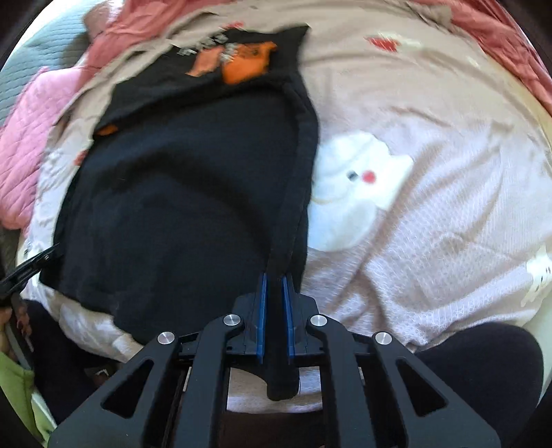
the spot at pixel 396,189 distance to camera (mm): 140
lens-to-spot at pixel 385,250 distance (mm): 135
the spot at pixel 421,335 distance to camera (mm): 113
depth at the spot at pixel 174,241 (mm): 163
